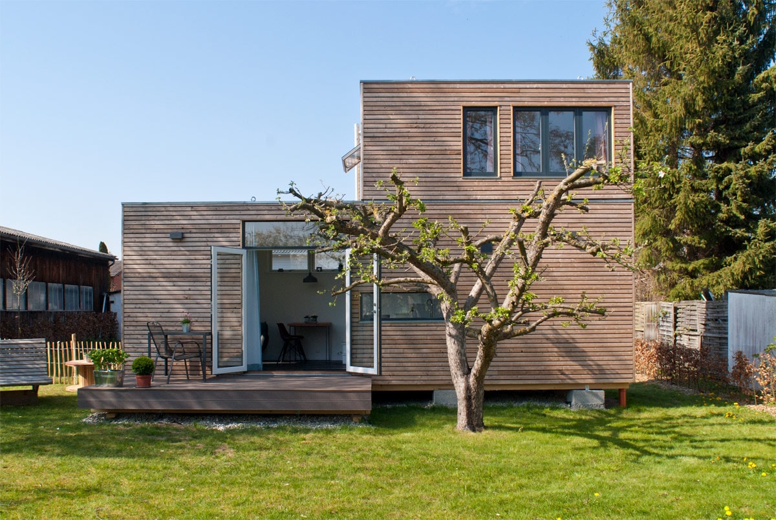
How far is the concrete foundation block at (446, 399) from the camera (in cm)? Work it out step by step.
Endpoints: (432, 398), (457, 398)
Real size ≈ 38.9 cm
Size in the image = 457 - 432 = 25 px
Focal length ≈ 630 px
Distance from the camera = focal length * real size / size in the image = 630 * 38.9 / 25 = 980.3 cm
